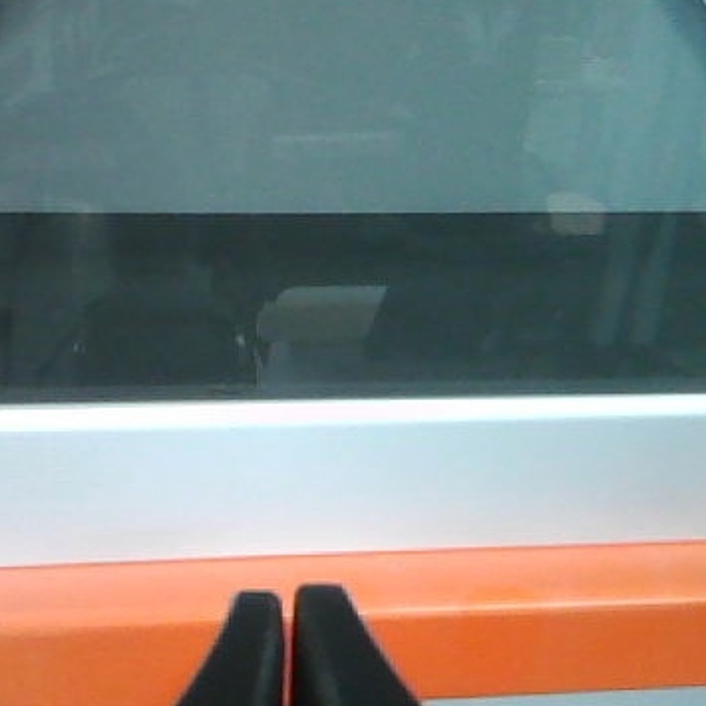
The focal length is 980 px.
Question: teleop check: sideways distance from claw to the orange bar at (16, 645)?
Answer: Something like 2.2 inches left.

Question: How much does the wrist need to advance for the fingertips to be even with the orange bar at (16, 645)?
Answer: It's 2.8 inches.

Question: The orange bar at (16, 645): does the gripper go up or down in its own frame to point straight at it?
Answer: It's down in the gripper's frame.

